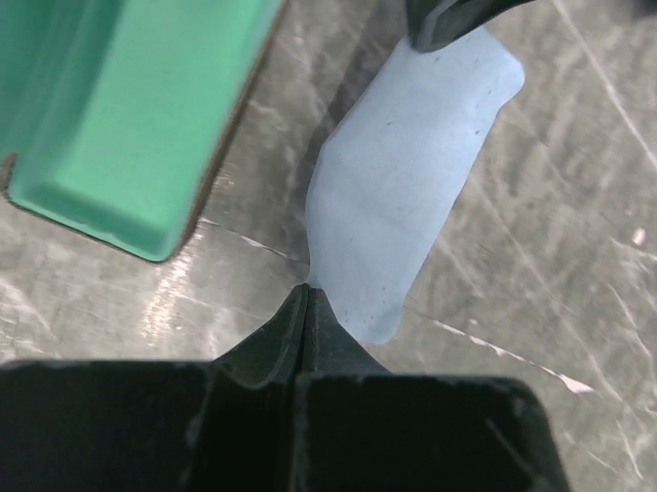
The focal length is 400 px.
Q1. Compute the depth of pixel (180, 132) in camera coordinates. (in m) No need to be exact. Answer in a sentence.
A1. The range from the camera to pixel (180, 132) is 0.16 m.

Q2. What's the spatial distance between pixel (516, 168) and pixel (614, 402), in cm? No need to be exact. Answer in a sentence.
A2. The actual distance between pixel (516, 168) and pixel (614, 402) is close to 16 cm.

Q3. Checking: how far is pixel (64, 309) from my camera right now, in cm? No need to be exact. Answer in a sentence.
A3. The camera sees pixel (64, 309) at a depth of 17 cm.

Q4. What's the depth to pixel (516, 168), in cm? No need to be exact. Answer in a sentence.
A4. From where the picture was taken, pixel (516, 168) is about 19 cm away.

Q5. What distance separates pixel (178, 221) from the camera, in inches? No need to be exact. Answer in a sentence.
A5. In this image, the depth of pixel (178, 221) is roughly 7 in.

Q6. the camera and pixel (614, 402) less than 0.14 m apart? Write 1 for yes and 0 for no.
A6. 0

